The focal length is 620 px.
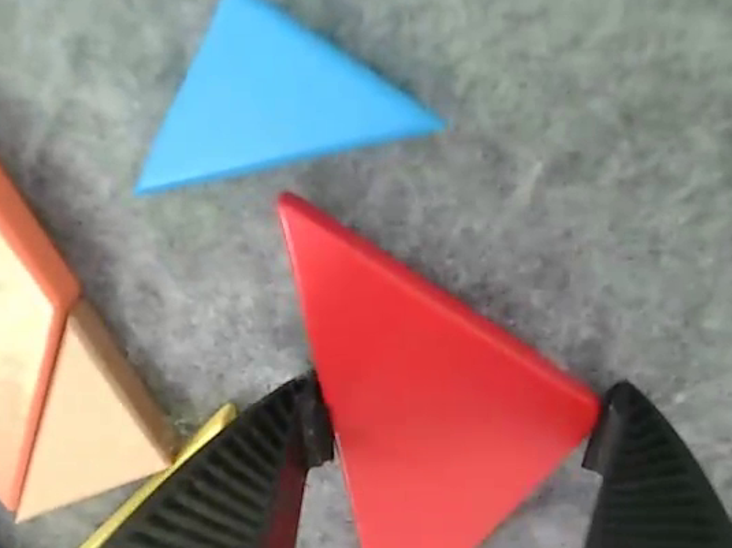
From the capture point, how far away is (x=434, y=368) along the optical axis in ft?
0.347

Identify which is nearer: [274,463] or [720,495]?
[274,463]

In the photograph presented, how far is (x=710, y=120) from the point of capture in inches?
3.77

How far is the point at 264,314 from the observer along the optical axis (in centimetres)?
11.3

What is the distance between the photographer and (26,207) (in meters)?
0.103

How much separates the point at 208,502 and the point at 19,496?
56 millimetres

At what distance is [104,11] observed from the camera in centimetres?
9.4

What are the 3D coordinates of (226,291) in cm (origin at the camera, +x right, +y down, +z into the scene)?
(-2.5, 0.3, 11.1)

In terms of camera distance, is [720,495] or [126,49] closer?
[126,49]

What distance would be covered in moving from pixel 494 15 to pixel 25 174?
0.079 m

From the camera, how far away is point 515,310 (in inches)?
4.31

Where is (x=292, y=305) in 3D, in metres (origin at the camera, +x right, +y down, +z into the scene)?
(-0.013, 0.006, 0.112)

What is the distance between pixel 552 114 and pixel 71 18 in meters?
0.074

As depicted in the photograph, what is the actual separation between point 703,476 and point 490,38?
72 millimetres

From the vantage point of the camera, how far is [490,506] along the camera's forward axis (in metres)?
0.117

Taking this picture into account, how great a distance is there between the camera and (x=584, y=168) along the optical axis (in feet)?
0.327

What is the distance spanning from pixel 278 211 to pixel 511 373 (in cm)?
4.8

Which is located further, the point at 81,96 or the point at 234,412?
the point at 234,412

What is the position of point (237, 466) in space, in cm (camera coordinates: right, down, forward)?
(-1.9, 2.9, 9.4)

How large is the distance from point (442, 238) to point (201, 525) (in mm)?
57

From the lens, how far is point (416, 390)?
10.8cm
